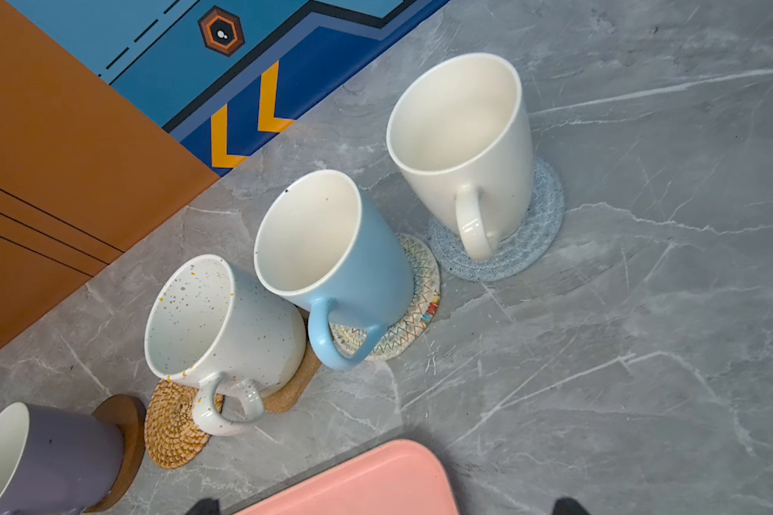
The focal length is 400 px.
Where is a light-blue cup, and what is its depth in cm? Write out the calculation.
Position in the image: (304, 260)
Edge pixels: (280, 194), (385, 331)
Size in pixels = sqrt((385 - 280)**2 + (331 - 194)**2) = 173 px
Physical size ~ 11.7 cm
Distance = focal length * physical size / size in pixels = 400 * 11.7 / 173 = 27.1 cm
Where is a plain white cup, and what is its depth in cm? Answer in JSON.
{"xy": [458, 136], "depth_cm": 28.4}
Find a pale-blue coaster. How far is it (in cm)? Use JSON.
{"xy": [526, 245], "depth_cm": 29.2}
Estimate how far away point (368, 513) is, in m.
0.276
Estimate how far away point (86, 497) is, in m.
0.373
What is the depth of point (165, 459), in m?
0.386
